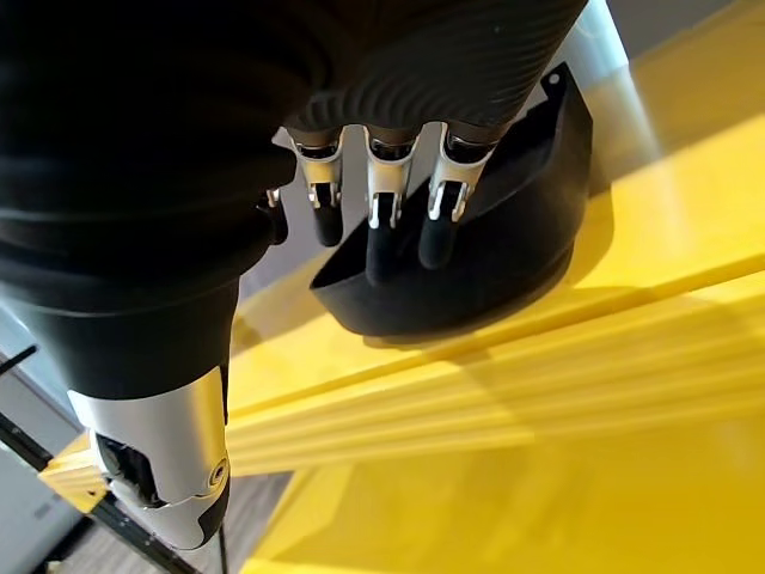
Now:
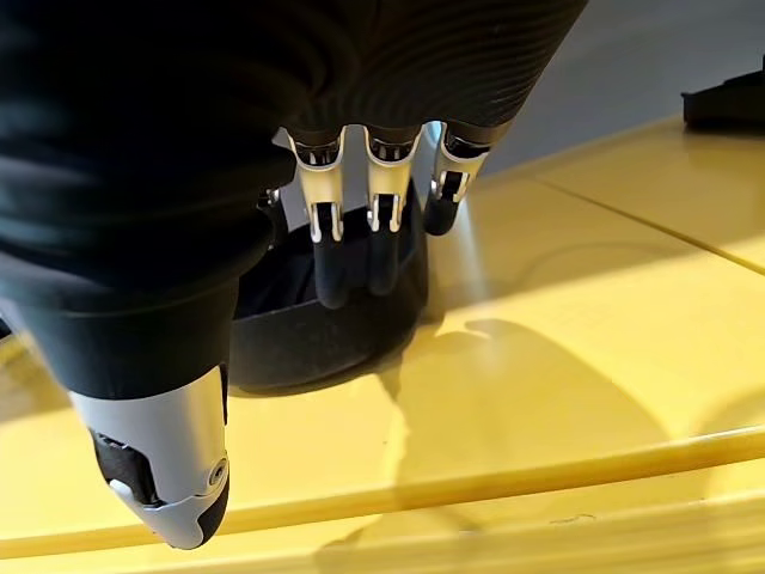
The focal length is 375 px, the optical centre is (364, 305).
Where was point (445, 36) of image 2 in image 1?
on the gripper
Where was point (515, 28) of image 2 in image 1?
on the gripper
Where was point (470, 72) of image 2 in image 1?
on the gripper
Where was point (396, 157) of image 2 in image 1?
on the gripper
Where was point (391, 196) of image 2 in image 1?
on the gripper
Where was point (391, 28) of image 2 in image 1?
on the gripper
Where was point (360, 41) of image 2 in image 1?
on the gripper
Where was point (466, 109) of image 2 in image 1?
on the gripper
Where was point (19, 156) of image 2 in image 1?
on the gripper
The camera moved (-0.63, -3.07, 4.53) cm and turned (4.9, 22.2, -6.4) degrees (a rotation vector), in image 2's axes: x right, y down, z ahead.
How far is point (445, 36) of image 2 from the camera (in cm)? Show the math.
In image 1: it moves with the camera, so can't triangulate
Depth by eye ≈ 6.6 cm
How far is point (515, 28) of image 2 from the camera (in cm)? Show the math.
In image 1: it moves with the camera, so can't triangulate
Depth by eye ≈ 6.7 cm
